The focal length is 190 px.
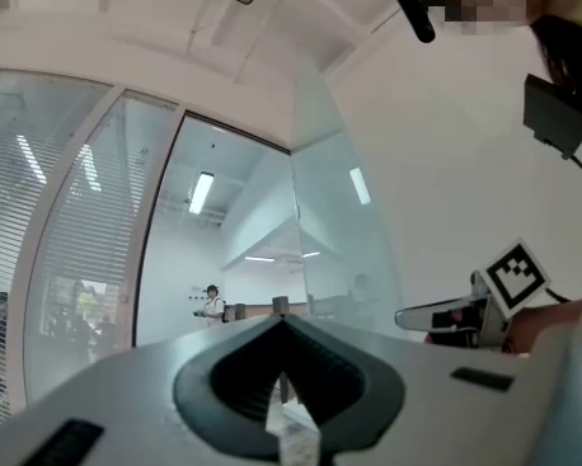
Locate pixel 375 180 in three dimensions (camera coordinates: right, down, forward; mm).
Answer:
(573, -347, 1208)

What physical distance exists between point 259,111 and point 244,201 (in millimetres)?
1997

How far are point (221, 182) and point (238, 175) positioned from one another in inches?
14.21

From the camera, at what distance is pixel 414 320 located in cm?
21.9

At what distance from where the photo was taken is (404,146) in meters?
1.059

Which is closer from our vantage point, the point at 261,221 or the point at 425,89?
the point at 425,89

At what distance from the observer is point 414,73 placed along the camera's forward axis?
101.8 centimetres

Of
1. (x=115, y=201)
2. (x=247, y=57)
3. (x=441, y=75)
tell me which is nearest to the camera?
(x=115, y=201)

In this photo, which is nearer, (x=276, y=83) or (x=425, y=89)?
(x=425, y=89)

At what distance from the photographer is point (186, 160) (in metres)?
2.935

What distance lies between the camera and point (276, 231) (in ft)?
8.102

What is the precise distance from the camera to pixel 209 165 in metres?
3.146

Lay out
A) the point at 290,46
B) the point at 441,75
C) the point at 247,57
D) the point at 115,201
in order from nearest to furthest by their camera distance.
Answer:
the point at 115,201 < the point at 441,75 < the point at 247,57 < the point at 290,46

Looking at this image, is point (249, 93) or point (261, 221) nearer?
point (249, 93)

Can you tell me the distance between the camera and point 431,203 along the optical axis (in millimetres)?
884

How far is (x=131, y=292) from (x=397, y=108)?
1870 mm

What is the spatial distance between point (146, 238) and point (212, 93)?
1.224m

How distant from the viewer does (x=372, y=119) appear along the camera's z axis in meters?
1.312

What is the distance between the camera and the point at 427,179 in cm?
91.7

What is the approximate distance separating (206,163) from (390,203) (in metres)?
3.098

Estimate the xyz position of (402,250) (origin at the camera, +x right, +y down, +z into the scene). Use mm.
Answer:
(613, 104, 979)

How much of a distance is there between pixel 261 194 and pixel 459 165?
249.2 centimetres

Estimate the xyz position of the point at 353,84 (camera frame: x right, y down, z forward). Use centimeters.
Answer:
(64.5, -148.5, 156.6)
